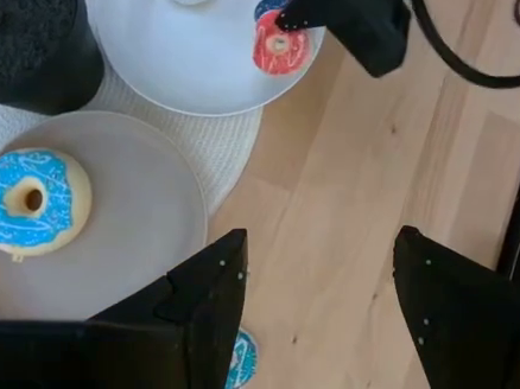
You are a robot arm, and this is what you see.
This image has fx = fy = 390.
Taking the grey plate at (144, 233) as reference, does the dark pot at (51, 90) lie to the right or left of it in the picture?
left

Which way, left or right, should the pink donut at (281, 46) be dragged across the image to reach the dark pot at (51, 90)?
left

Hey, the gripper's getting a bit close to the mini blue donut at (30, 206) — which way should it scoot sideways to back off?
right

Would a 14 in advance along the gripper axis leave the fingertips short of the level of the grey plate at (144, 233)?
no

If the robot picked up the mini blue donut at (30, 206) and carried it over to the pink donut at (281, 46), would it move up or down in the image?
up

